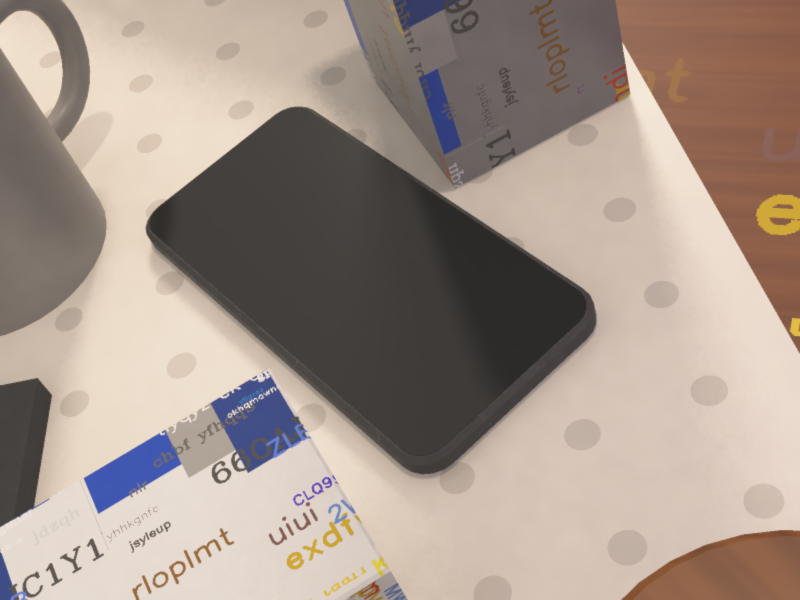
measured depth of the spot at (126, 312) = 42.4 centimetres
the phone located at (372, 286) depth from viewpoint = 39.2 centimetres
distance between the spot at (374, 547) and the phone located at (372, 286) = 14.2 centimetres
the spot at (573, 334)–the spot at (704, 558) distance = 17.9 centimetres
